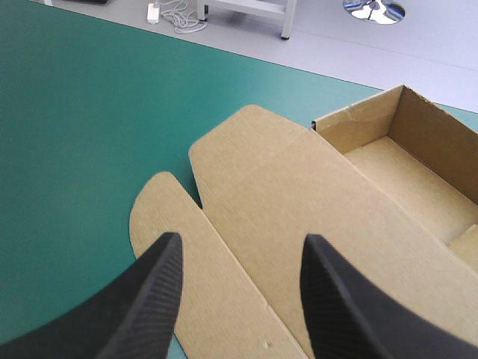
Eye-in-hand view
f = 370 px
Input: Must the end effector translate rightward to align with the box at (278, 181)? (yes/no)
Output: Yes.
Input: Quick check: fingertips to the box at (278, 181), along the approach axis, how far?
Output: 13.7 in forward.
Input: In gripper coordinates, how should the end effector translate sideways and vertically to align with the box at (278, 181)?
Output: 2.0 in right, 4.9 in down.
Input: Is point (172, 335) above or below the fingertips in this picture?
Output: Below.
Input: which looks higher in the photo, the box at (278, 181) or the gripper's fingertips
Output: The box at (278, 181).
